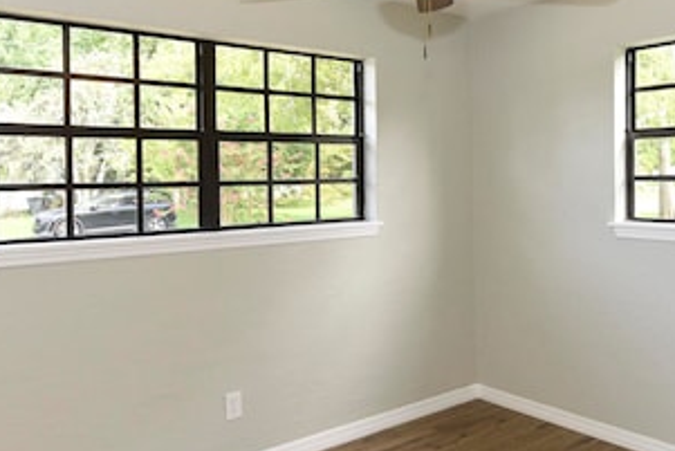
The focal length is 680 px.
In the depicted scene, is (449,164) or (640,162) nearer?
(640,162)

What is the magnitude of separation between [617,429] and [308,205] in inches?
82.1

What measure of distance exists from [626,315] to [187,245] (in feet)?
7.55

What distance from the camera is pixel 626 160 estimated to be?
359 cm

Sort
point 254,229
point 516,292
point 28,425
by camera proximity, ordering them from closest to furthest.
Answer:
point 28,425, point 254,229, point 516,292

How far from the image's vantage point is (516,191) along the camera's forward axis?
411cm

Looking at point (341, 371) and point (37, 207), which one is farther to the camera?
point (341, 371)

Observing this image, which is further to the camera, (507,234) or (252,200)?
(507,234)

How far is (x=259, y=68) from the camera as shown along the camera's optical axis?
3522mm

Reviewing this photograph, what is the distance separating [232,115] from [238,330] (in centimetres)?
107

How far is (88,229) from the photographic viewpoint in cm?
312

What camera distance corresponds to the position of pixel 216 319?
3388 millimetres

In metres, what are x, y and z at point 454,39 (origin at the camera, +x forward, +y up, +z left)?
(4.23, 1.18, -0.75)

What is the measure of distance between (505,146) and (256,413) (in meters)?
2.13

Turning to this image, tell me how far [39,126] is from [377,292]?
1949mm

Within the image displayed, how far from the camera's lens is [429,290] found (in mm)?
4206

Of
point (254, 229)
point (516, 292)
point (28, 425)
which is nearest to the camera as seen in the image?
point (28, 425)

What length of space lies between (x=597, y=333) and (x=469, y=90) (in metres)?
1.70

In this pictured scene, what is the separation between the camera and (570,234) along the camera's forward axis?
3815 millimetres

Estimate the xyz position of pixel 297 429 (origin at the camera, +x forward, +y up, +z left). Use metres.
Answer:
(3.68, -1.07, 0.20)

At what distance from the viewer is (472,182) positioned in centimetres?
439

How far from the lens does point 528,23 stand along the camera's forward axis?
393 centimetres

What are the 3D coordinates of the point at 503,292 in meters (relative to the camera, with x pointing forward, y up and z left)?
(4.26, -0.42, -1.06)
